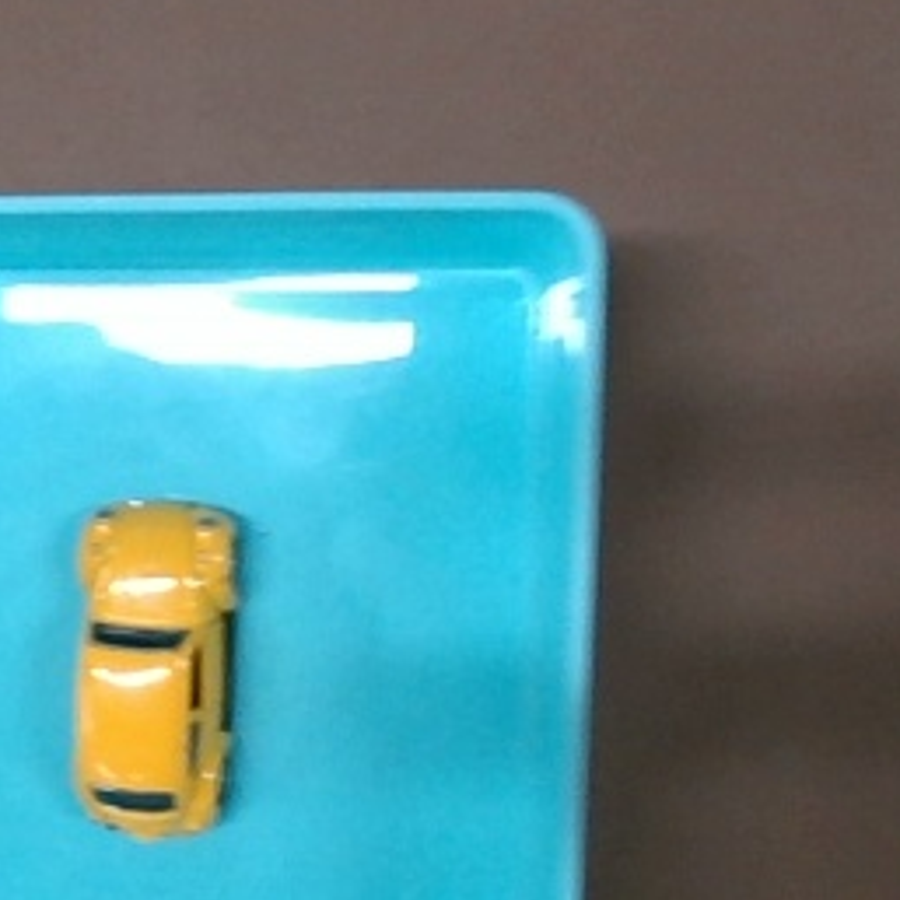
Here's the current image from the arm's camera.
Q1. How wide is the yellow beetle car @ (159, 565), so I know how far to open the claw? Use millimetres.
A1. Approximately 45 millimetres.

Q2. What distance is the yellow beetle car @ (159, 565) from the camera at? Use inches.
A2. The depth is 15.8 inches.

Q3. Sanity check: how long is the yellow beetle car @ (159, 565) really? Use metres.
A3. Approximately 0.102 metres.

